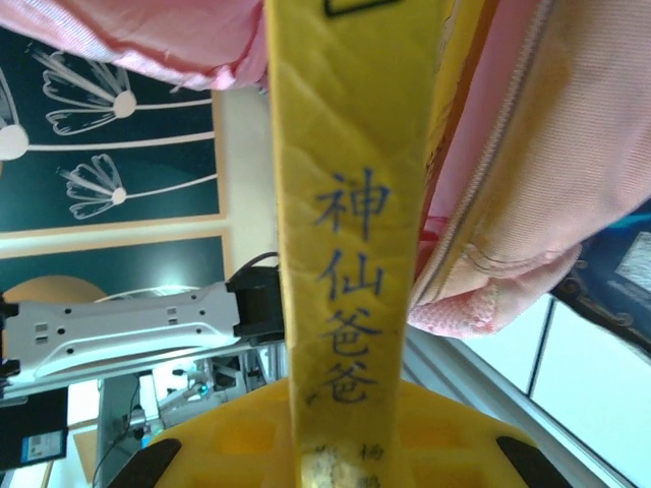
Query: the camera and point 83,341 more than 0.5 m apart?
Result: nope
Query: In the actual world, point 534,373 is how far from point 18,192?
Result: 0.713 m
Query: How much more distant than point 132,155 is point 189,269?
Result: 0.105 m
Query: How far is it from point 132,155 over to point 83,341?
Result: 0.394 m
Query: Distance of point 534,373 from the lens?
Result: 0.243 m
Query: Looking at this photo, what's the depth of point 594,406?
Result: 0.209 m
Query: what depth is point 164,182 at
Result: 0.684 m
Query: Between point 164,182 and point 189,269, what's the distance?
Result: 0.170 m
